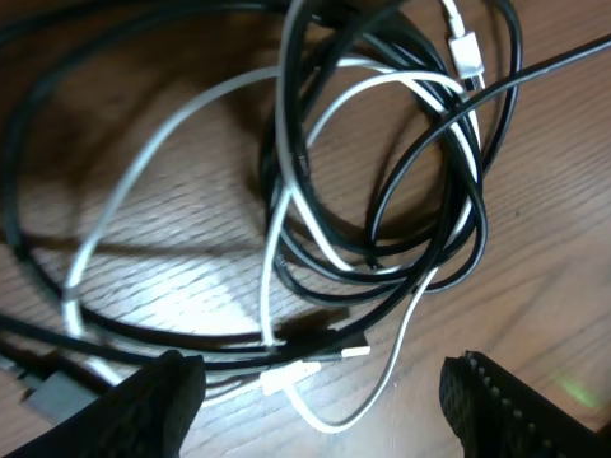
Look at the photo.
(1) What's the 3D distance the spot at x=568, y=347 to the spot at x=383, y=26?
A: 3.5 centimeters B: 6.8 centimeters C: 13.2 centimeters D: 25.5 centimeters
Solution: D: 25.5 centimeters
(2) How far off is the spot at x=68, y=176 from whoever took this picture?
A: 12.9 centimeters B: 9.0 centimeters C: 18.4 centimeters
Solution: A: 12.9 centimeters
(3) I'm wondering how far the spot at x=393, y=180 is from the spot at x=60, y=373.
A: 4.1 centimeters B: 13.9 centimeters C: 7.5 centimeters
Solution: B: 13.9 centimeters
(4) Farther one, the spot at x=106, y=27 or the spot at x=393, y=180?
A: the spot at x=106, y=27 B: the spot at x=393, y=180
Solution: B: the spot at x=393, y=180
